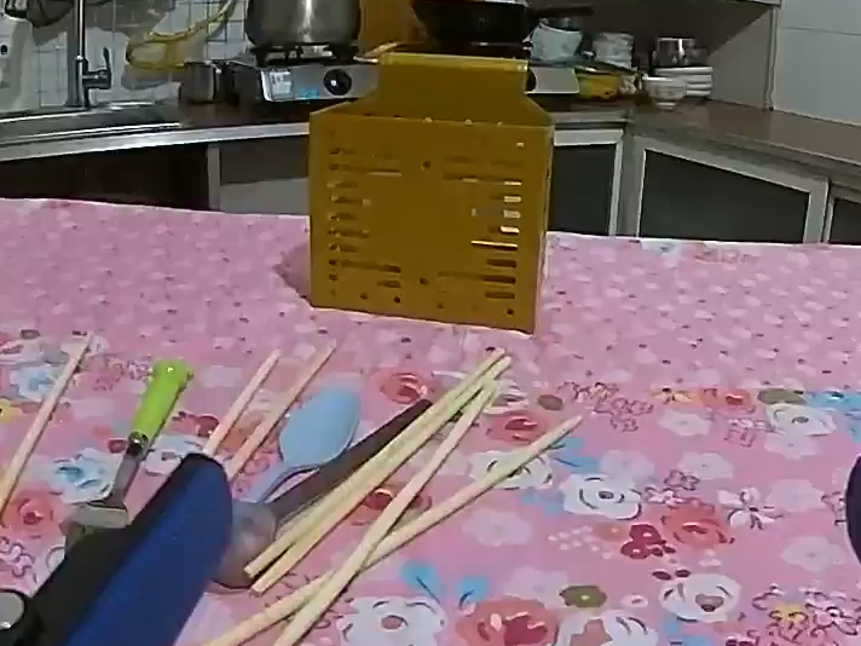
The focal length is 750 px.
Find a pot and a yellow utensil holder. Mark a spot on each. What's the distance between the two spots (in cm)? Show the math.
Pot: pixel (300, 6), depth ~ 137.9 cm
Yellow utensil holder: pixel (434, 169), depth ~ 45.4 cm
Offset in the image plane ~ 57.8 cm
Depth offset = 137.9 - 45.4 = 92.5 cm
Total distance = sqrt(offset in the image plane**2 + depth offset**2) = sqrt(57.8**2 + 92.5**2) = 109.1 cm
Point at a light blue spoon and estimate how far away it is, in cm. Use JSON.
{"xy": [321, 426], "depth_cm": 32.9}
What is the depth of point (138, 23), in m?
1.504
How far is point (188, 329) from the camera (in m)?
0.426
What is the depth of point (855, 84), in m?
1.777
